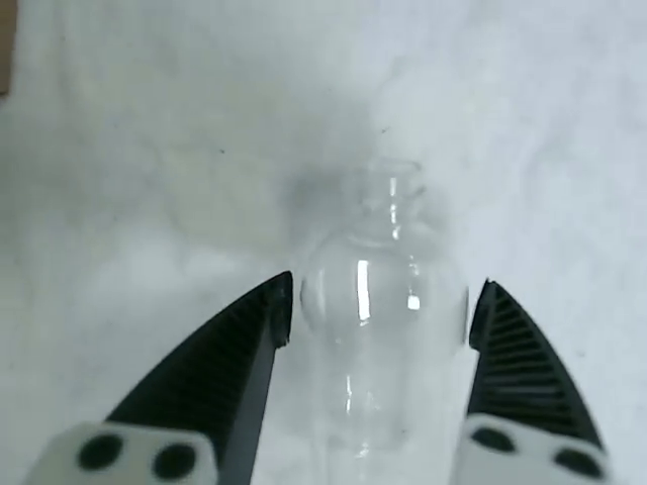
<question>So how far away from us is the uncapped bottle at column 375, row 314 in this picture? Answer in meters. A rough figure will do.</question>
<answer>0.14m</answer>
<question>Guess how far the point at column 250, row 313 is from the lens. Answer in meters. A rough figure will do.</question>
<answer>0.12m</answer>
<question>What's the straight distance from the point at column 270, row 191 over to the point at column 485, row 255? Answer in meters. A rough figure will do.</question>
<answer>0.06m</answer>
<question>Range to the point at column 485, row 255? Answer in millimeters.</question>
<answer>133mm</answer>
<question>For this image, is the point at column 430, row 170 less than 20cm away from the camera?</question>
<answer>yes</answer>
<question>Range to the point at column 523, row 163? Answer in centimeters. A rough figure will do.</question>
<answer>12cm</answer>
